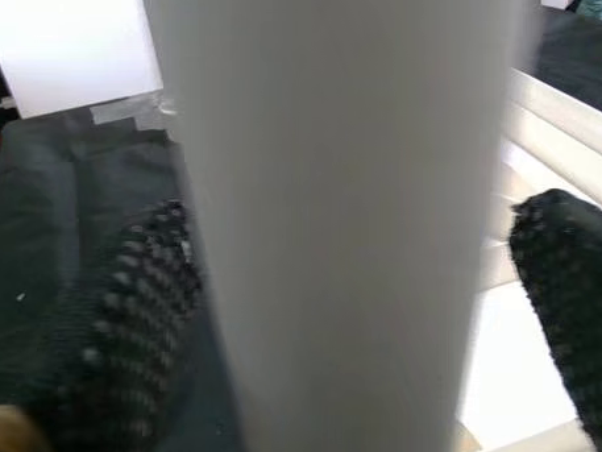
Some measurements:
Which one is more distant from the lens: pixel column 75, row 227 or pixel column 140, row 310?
pixel column 75, row 227
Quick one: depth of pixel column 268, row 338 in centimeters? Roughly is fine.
7
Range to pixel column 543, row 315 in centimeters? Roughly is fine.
8
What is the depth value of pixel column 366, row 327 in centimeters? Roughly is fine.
7
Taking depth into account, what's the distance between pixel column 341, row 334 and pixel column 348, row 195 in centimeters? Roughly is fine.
2
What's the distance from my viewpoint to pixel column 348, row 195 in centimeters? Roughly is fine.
6
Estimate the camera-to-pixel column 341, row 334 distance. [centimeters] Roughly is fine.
7
